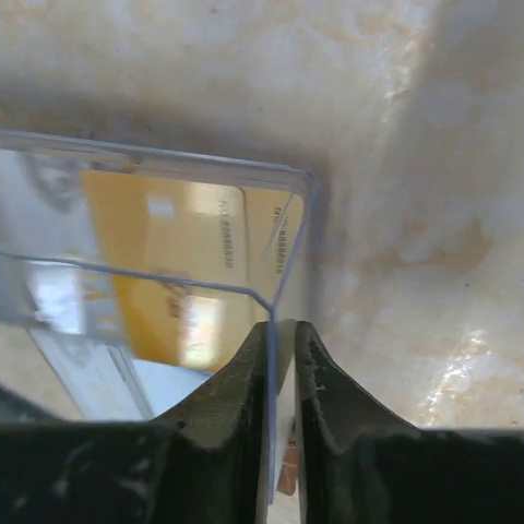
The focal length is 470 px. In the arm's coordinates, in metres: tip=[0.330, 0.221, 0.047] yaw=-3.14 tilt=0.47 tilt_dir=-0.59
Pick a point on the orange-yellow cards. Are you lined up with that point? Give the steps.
Orange-yellow cards: pixel (174, 257)
Going straight down, the gripper lands at: (319, 276)
Error right in the image ≈ -0.054 m
Error up in the image ≈ 0.002 m
Image right, in the arm's axes = (cos(yaw), sin(yaw)) = (cos(-3.14), sin(-3.14)) = (-1.000, -0.002)
Image up, in the arm's axes = (-sin(yaw), cos(yaw)) = (0.002, -1.000)
Move = error right × image right + error up × image up = -0.054 × (-1.000, -0.002) + 0.002 × (0.002, -1.000) = (0.054, -0.002) m
Goal = tip + move = (0.330, 0.221) + (0.054, -0.002) = (0.384, 0.219) m
Distance to move = √(0.054² + (-0.002)²) = 0.054 m
Lined up (within 0.02 m)? 0.054 ≥ 0.02, so no
